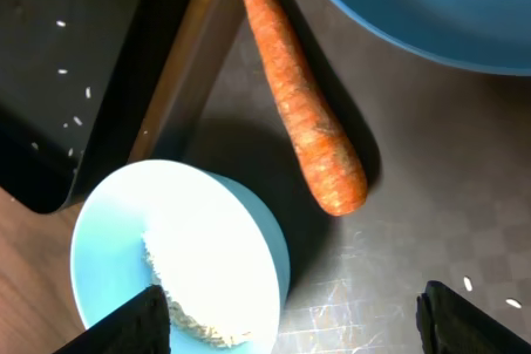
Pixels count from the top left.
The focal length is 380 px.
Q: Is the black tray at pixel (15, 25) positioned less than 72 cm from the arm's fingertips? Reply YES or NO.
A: YES
